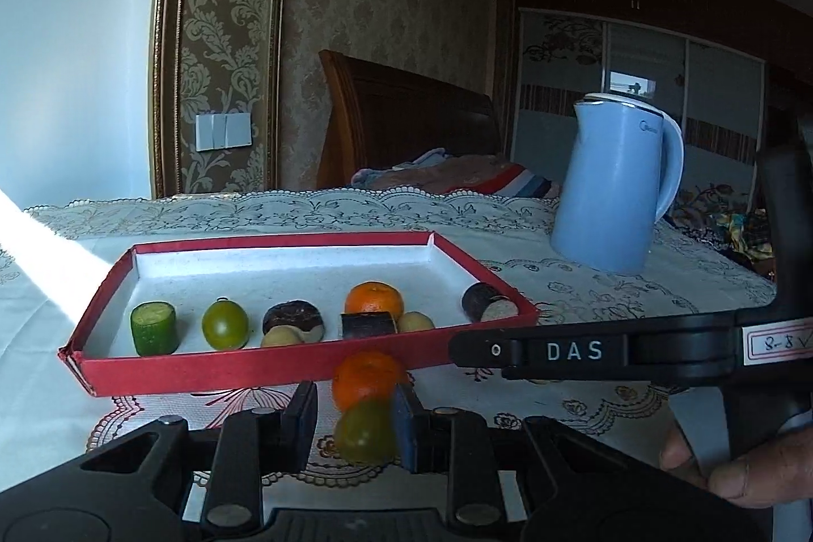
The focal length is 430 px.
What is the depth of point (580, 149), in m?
0.484
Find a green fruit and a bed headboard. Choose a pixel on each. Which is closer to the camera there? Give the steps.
Green fruit: at (225, 322), depth ≈ 26.9 cm
Bed headboard: at (389, 114), depth ≈ 148.3 cm
Comparison: 26.9 < 148.3
Answer: green fruit
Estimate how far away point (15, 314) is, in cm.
29.4
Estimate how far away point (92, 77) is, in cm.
69.3
